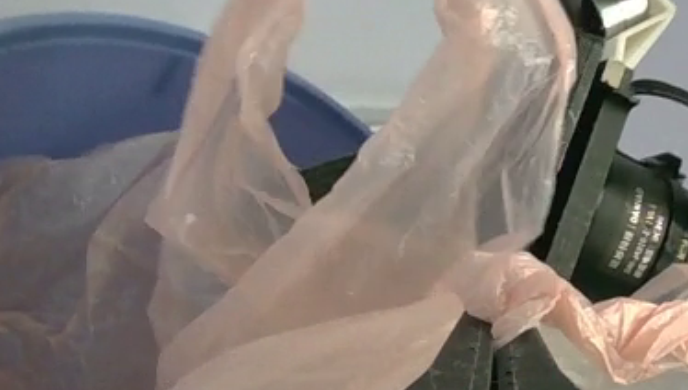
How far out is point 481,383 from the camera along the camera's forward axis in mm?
101

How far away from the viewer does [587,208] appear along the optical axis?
247mm

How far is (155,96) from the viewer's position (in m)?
0.380

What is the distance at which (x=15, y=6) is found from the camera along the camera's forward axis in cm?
59.4

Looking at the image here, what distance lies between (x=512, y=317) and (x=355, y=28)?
0.664m

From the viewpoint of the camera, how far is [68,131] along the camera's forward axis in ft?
1.231

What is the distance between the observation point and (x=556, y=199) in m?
0.249

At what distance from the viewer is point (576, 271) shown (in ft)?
0.852

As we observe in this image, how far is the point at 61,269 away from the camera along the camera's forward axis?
1.039 ft

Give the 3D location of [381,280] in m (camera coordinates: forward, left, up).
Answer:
(0.178, -0.009, -0.019)

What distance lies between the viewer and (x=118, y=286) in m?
0.294

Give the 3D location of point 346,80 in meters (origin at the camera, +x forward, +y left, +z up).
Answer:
(0.843, -0.006, 0.119)

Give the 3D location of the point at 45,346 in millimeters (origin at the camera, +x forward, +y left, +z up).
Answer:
(299, 101, -53)
